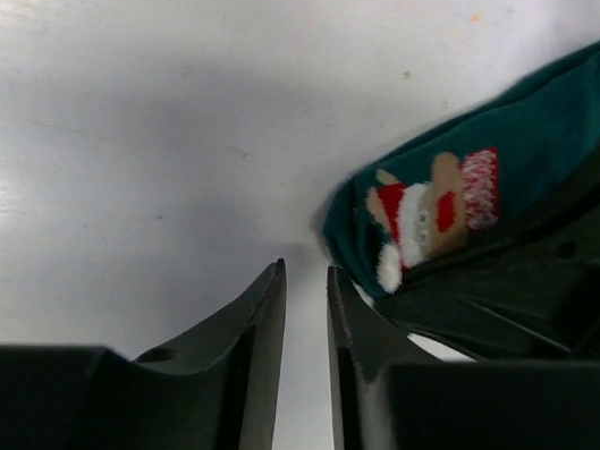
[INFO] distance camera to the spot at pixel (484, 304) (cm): 18
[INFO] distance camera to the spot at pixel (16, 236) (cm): 13
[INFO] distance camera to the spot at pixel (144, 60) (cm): 13
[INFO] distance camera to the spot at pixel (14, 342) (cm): 14
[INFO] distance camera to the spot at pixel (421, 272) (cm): 19
